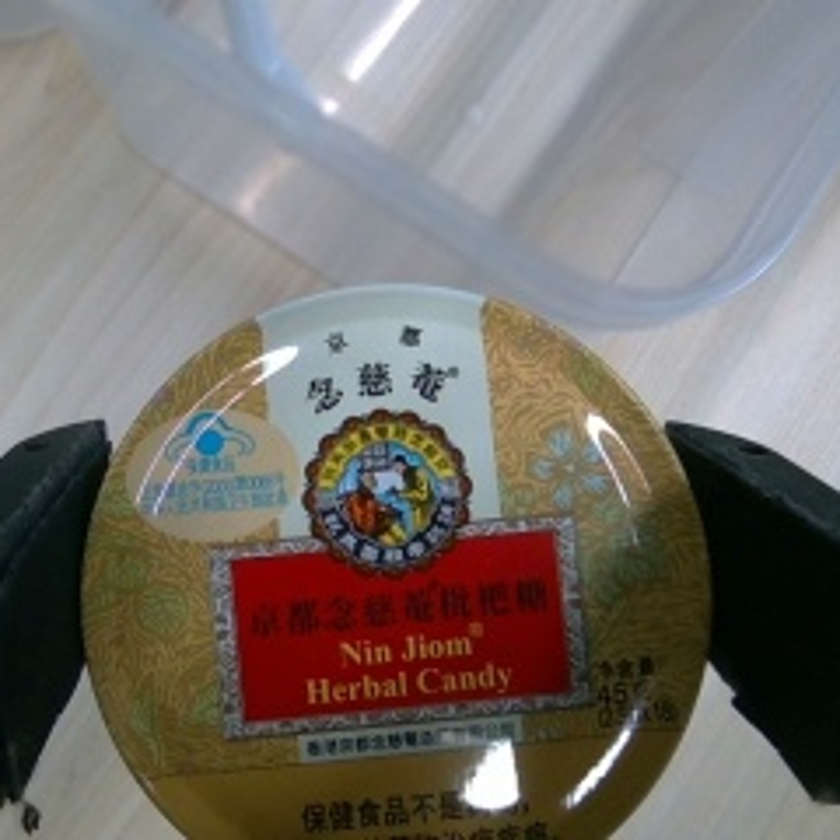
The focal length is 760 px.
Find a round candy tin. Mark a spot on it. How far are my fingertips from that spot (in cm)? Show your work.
Where the fingertips would meet: pixel (379, 470), depth ≈ 11.4 cm
Round candy tin: pixel (393, 579), depth ≈ 7.8 cm
Ahead = object depth - fingertip depth = 7.8 - 11.4 = -3.6 cm
Right of the fingertips ≈ -0.2 cm
Down from the fingertips ≈ 0.9 cm
Distance = sqrt(ahead^2 + right^2 + down^2) = sqrt((-3.6)^2 + (-0.2)^2 + 0.9^2) = 3.7 cm
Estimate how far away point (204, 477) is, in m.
0.079
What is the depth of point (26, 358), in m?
0.242
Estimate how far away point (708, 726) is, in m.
0.227
